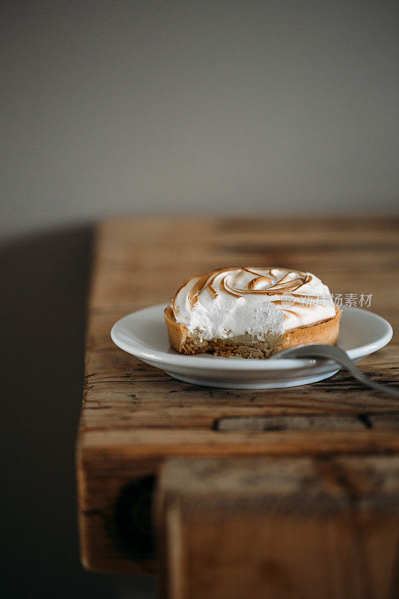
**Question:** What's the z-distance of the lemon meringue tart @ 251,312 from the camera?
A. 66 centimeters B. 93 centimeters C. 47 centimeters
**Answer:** C. 47 centimeters

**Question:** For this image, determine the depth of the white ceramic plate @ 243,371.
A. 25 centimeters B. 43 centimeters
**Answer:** B. 43 centimeters

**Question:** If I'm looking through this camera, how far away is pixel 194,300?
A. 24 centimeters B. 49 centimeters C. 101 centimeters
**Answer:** B. 49 centimeters

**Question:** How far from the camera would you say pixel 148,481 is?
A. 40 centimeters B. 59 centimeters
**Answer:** A. 40 centimeters

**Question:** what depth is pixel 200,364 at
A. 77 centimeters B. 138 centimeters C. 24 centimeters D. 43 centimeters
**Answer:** D. 43 centimeters

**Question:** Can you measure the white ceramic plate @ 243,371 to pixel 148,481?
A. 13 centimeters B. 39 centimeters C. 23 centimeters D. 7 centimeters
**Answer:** D. 7 centimeters

